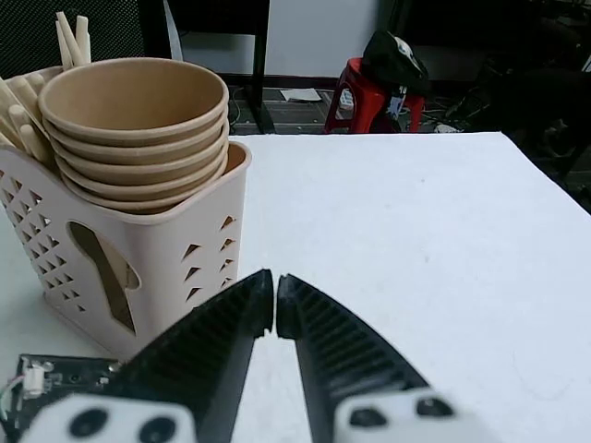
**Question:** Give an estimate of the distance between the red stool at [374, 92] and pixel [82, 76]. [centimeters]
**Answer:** Roughly 96.8 centimeters in a straight line.

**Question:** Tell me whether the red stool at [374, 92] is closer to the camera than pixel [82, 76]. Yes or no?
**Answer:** No.

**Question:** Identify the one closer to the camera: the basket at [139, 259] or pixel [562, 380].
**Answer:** Should be the basket at [139, 259].

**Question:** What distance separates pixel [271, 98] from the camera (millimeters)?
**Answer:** That's 1659 millimeters.

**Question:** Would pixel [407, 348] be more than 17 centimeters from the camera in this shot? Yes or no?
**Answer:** Yes.

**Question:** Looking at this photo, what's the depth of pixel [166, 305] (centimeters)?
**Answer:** Depth: 19.5 centimeters.

